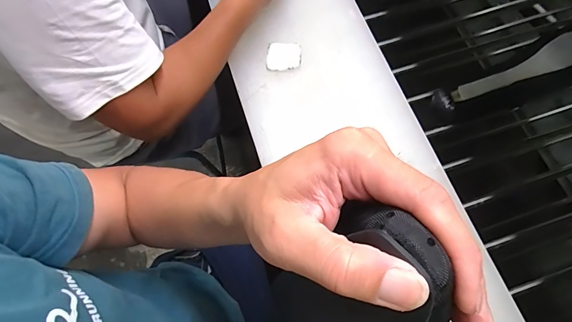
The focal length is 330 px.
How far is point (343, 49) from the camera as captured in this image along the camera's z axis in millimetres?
545

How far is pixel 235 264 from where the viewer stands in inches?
21.54

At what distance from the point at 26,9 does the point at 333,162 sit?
316 mm

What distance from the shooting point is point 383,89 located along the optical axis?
528 mm

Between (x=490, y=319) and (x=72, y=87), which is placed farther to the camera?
(x=72, y=87)

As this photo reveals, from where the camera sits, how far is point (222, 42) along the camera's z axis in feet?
1.581

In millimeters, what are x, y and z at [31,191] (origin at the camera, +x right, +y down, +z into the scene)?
(-200, 24, 263)

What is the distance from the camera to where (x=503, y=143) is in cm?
74.2

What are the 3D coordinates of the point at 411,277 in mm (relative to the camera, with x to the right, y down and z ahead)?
(52, 48, 139)

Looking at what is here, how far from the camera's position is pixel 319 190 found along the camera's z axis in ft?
0.563

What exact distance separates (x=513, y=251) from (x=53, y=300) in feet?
2.508

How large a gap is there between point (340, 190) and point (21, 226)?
23.6cm

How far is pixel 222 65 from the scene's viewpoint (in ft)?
1.650

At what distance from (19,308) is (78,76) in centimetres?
24.2

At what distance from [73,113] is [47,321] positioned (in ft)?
0.771

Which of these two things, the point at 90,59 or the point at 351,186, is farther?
the point at 90,59

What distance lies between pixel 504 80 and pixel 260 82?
1.243ft

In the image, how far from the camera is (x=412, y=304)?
13.9 centimetres

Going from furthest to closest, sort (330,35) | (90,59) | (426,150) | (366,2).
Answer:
(366,2)
(330,35)
(426,150)
(90,59)

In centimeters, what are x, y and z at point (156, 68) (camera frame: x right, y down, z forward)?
(-15.8, -11.3, 40.8)

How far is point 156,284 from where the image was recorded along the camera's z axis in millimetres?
417

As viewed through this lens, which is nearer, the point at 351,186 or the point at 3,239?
the point at 351,186

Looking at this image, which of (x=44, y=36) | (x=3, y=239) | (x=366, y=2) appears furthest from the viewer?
(x=366, y=2)
